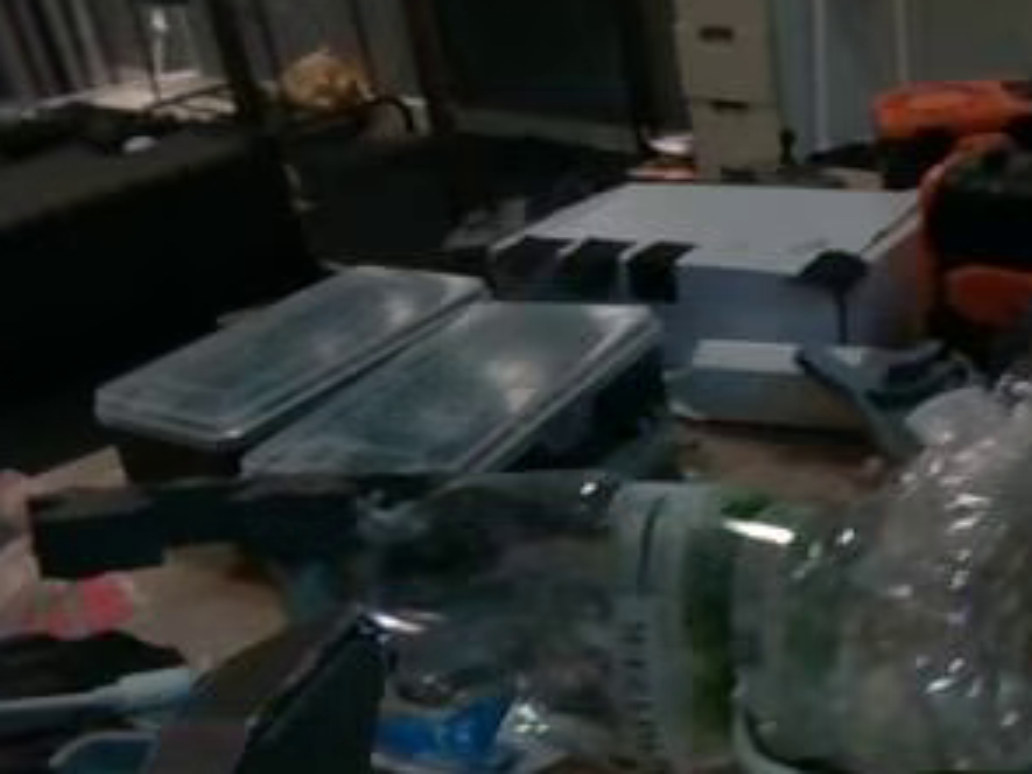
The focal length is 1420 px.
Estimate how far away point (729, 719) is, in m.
0.34
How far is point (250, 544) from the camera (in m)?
0.41
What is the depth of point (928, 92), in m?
0.65
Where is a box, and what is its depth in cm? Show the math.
Location: (183, 418)
Endpoints: (121, 450), (470, 280)
Size in the image = √((470 − 121)² + (450 − 280)²) = 388 px
Physical size ≈ 15.9 cm
Depth = focal length × physical size / size in the image = 1420 × 15.9 / 388 = 58.2 cm
